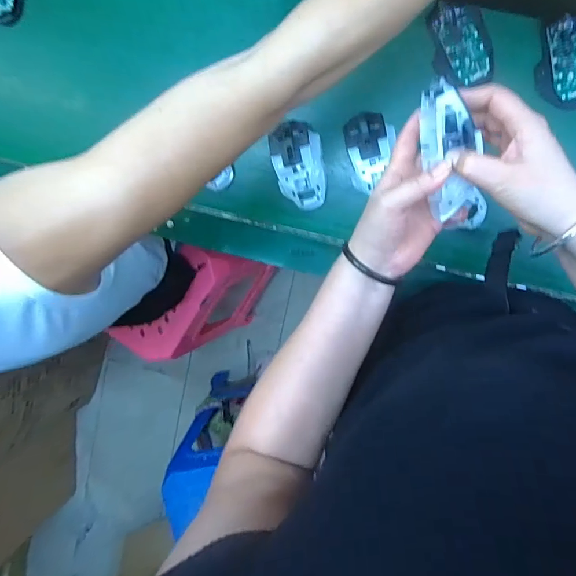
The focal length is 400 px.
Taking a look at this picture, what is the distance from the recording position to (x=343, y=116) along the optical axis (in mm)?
501

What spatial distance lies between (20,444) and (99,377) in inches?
11.66

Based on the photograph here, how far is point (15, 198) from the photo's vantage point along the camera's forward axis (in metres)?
0.339

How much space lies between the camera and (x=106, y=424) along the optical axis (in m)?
1.698

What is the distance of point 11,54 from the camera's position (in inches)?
23.16

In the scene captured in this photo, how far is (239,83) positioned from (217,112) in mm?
30

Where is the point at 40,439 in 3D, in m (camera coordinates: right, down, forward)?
(-0.711, 0.425, 1.411)

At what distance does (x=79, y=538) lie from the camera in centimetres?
183.2

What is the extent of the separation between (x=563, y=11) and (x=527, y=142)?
312 millimetres

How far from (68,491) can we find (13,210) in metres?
1.707

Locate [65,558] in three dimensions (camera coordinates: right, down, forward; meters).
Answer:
(-0.805, 0.988, 1.852)

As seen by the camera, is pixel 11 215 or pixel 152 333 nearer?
pixel 11 215

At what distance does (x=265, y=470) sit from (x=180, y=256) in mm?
634

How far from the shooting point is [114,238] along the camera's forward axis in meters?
0.371

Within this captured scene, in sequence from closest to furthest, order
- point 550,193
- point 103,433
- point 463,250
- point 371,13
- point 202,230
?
point 550,193
point 371,13
point 463,250
point 202,230
point 103,433

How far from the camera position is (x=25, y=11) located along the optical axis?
1.873 feet

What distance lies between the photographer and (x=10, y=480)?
1377 mm

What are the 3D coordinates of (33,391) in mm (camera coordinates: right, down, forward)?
(-687, 267, 1306)

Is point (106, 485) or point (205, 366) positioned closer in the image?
point (205, 366)

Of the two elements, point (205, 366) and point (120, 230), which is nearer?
point (120, 230)

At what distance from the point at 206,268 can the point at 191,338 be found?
190 mm

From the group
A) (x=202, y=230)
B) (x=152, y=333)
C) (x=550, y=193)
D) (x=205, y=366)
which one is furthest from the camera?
(x=205, y=366)

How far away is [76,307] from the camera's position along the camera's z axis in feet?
1.408
